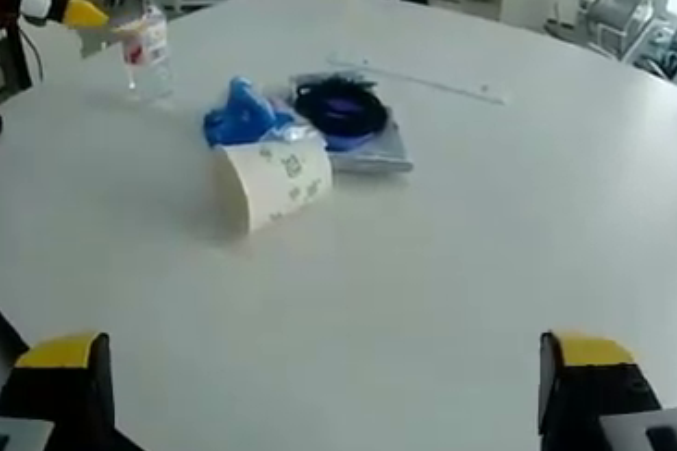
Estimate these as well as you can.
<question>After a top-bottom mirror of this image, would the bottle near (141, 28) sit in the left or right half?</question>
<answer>left</answer>
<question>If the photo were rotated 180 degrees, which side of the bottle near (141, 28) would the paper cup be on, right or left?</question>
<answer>left</answer>
